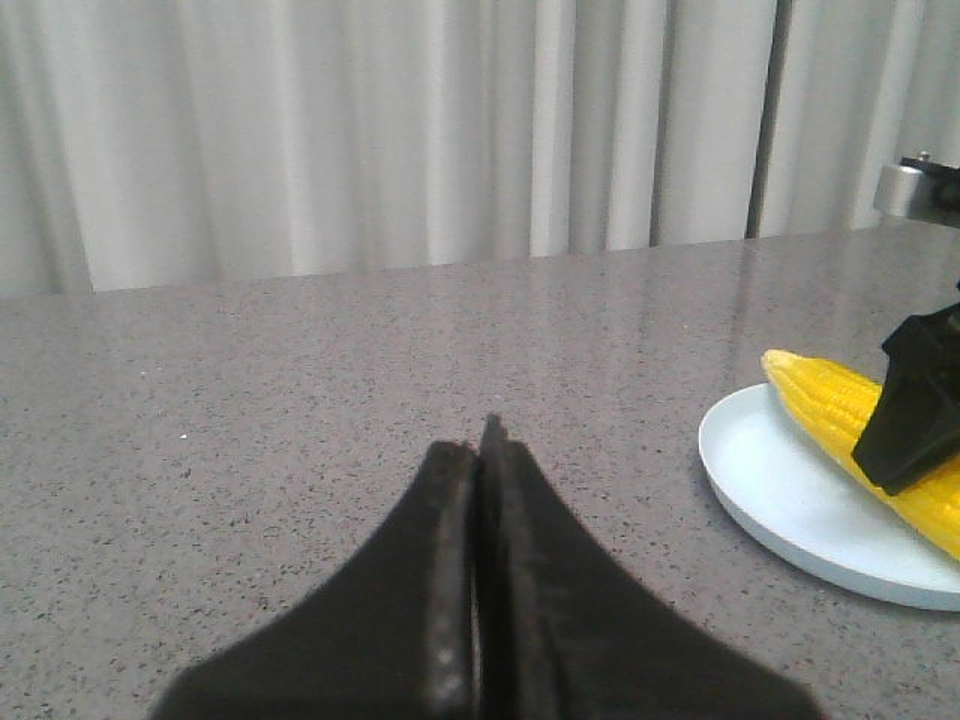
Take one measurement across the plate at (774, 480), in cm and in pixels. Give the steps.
Physical size ≈ 14.4 cm
Opposite edges: (708, 411), (916, 606)
Size in the image = √((916 − 708)² + (606 − 411)²) = 285 px
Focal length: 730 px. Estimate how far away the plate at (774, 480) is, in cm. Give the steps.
Depth = focal length × physical size / size in the image = 730 × 14.4 / 285 = 36.9 cm
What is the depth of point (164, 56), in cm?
64.1
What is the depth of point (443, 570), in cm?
7.9
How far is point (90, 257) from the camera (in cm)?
68.0
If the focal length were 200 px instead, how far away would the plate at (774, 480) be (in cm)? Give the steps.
Depth = focal length × physical size / size in the image = 200 × 14.4 / 285 = 10.1 cm
